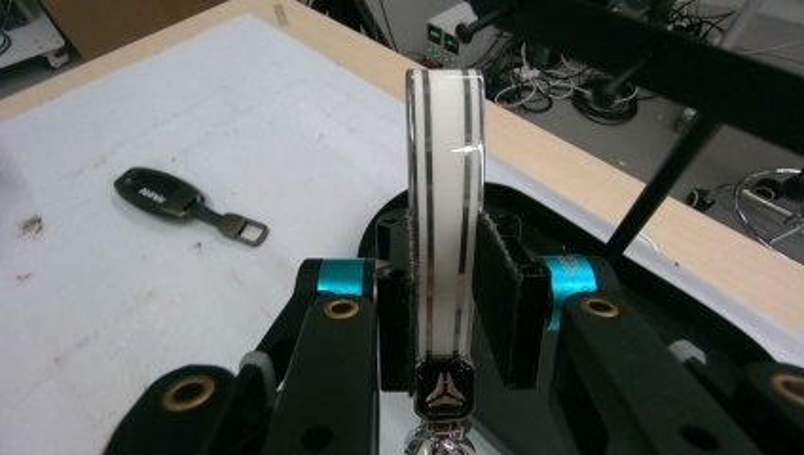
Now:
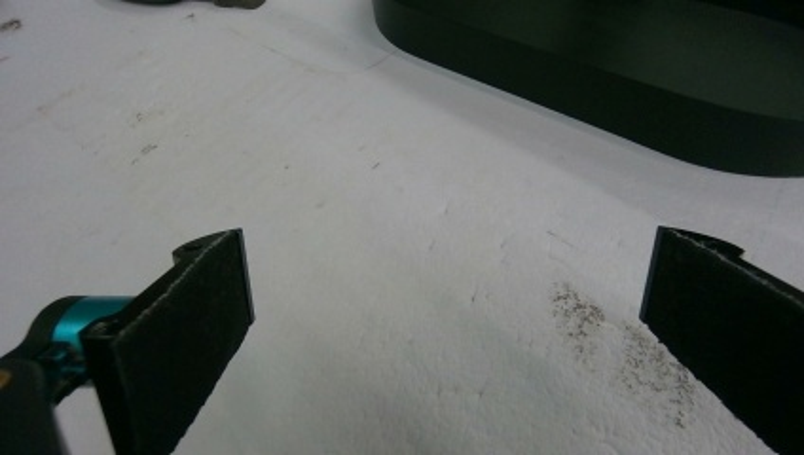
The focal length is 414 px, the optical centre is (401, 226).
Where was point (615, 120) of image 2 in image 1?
out of view
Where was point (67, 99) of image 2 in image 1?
[81, 350]
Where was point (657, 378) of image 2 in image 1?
out of view
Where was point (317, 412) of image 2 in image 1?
out of view
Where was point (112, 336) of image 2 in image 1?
on the gripper
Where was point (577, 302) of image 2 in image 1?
out of view
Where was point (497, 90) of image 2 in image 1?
hidden
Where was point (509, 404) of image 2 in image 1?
out of view
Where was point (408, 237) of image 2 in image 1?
out of view
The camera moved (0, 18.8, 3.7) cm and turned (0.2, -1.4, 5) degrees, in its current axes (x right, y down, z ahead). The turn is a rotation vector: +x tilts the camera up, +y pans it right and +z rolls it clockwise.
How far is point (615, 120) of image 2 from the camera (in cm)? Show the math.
Match in image 1: out of view, so can't triangulate
Depth ≈ 18.8 cm
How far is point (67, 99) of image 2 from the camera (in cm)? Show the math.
Match in image 1: (81, 350)
Lens distortion: small
Without the rotation = (81, 350) rotated by (-0.2, 1.4, -5) degrees = (108, 376)
Shift in y = 376 - 99 = 277 px
Pixels from centre = 376 - 226 = 150 px
Depth = (focal length * move down - pixels from centre * move ahead) / shift = (414 * 18.8 - 150 * 3.7) / 277 = (7783.2 - 555) / 277 = 7228.2 / 277 = 26.1 cm
